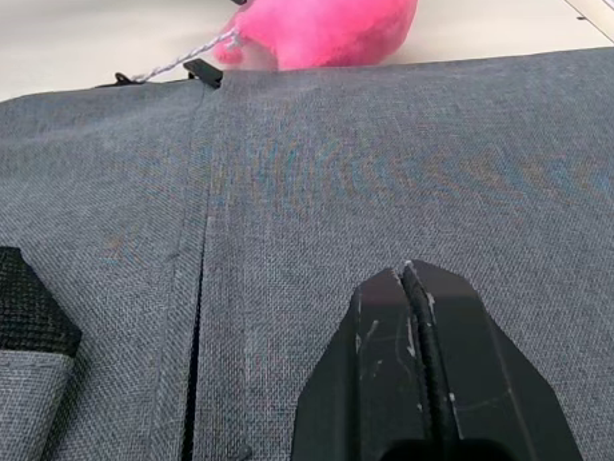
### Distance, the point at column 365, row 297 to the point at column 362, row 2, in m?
0.158 m

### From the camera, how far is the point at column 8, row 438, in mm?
83 mm

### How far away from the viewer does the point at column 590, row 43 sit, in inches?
10.4 in

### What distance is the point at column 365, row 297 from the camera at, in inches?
2.9 in

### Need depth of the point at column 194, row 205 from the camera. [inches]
5.1 in

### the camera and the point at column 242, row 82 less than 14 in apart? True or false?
true

